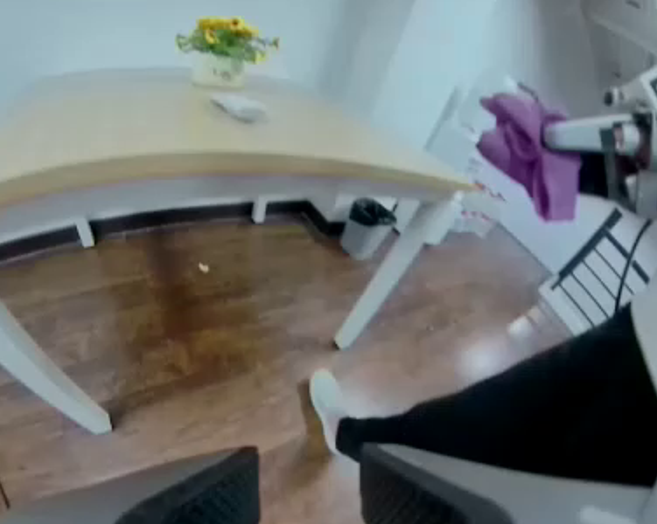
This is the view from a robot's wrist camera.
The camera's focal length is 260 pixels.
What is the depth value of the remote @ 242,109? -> 0.363 metres
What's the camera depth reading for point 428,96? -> 1.228 metres
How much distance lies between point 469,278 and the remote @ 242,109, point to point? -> 1.964 metres
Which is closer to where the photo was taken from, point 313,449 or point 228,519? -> point 228,519
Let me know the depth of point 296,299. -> 1.148 metres
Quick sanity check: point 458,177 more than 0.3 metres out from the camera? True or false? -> true
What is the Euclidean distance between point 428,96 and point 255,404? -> 1.549 metres
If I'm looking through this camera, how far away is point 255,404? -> 0.749 metres
